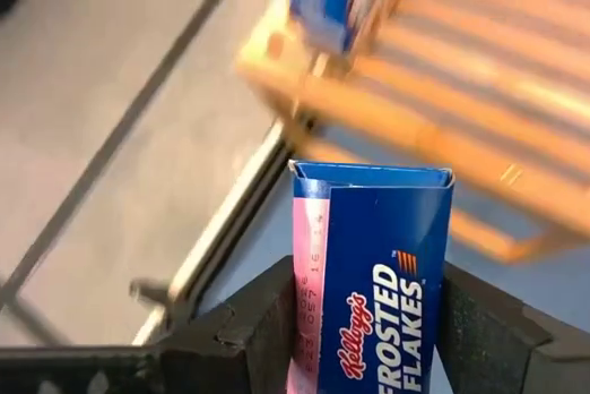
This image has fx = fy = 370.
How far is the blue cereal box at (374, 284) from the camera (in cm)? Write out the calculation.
Physical size ~ 3.4 cm
Opposite edges: (296, 284), (440, 285)
Size in pixels = sqrt((440 - 296)**2 + (285 - 284)**2) = 144 px
Depth = focal length * physical size / size in pixels = 370 * 3.4 / 144 = 8.7 cm
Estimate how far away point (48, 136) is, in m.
1.662
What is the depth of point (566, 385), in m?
0.050
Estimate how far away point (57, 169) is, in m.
1.605
